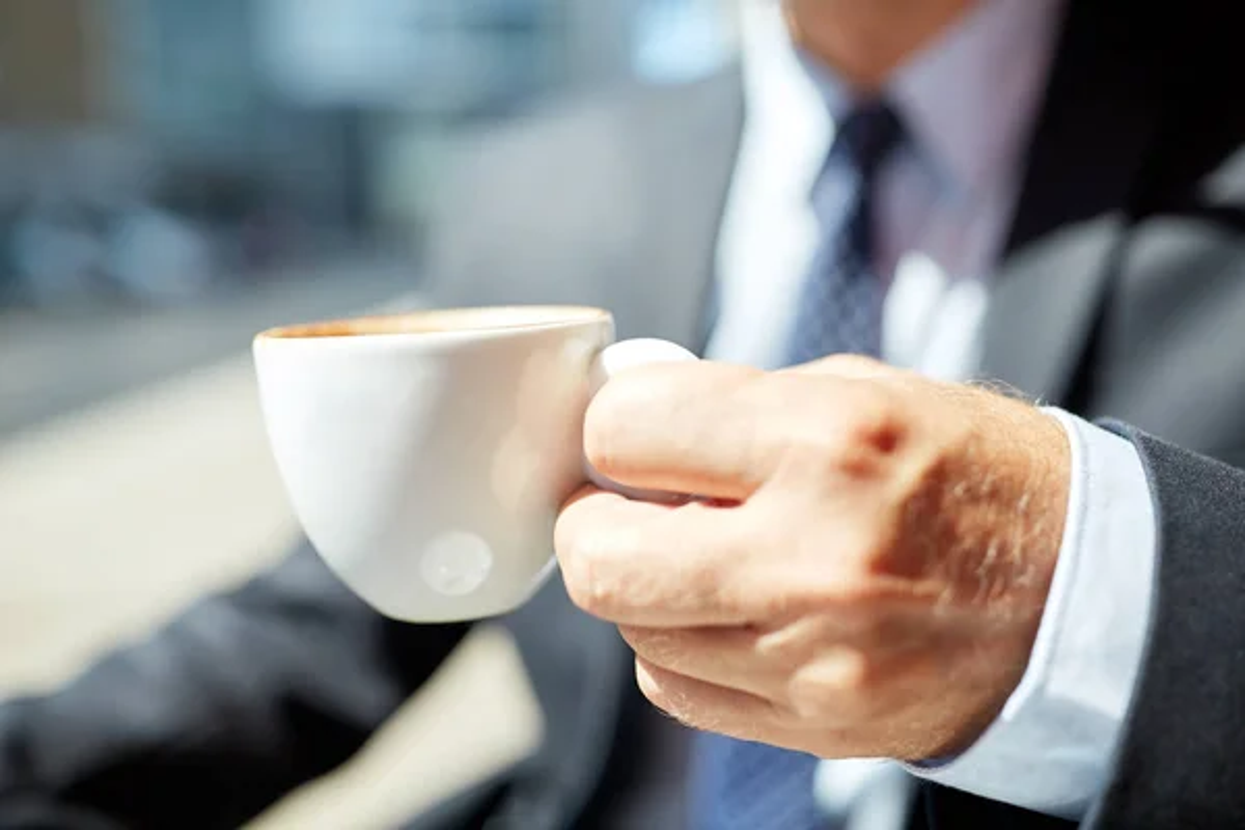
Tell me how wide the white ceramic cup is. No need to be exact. About 3 inches.
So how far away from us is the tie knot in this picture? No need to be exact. Roughly 30 inches.
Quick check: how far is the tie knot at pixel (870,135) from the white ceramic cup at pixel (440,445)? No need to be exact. It's about 14 inches.
